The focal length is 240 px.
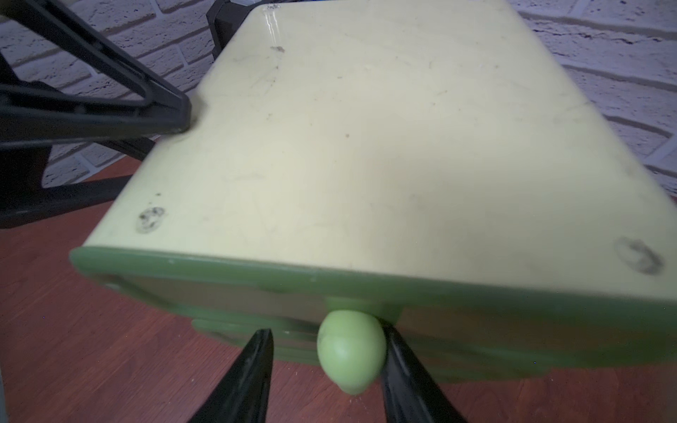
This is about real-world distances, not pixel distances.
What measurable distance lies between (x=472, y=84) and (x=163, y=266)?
0.137 metres

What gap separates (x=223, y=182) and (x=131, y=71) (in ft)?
0.221

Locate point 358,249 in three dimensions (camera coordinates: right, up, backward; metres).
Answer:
(0.009, -0.011, -0.068)

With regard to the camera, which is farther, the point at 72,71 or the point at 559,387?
the point at 72,71

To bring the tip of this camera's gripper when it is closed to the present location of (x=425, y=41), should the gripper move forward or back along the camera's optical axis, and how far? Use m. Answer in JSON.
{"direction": "forward", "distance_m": 0.031}

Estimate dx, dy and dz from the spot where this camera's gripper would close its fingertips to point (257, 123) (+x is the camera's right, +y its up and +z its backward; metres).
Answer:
(-0.029, 0.082, -0.001)

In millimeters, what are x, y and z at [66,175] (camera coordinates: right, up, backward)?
(-514, 59, -465)

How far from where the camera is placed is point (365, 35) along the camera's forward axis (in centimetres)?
13.3

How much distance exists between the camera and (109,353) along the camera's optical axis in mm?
262

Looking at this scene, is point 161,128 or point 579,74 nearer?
point 161,128

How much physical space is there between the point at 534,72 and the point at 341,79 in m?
0.088

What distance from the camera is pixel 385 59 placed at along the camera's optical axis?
11.8cm

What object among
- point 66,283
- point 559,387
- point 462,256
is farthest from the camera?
point 66,283

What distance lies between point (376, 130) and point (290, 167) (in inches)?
1.56

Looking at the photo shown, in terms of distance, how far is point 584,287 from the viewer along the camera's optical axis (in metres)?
0.060

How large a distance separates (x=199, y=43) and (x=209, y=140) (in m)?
0.578

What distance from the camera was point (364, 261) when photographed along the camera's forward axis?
0.219 feet

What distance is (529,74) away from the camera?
0.353 feet

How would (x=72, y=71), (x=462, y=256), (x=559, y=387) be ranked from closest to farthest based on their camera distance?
(x=462, y=256) < (x=559, y=387) < (x=72, y=71)

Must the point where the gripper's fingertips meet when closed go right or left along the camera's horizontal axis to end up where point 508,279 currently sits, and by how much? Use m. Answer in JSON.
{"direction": "right", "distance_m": 0.044}

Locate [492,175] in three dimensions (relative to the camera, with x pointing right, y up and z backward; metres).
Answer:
(0.053, 0.010, -0.075)

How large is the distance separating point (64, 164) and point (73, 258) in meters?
0.577

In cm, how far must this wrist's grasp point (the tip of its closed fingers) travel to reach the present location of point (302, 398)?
17.5

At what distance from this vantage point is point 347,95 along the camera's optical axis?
0.332ft

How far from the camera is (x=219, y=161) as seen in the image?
3.45 inches

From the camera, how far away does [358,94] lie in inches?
3.99

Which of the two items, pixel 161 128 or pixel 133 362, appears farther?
pixel 133 362
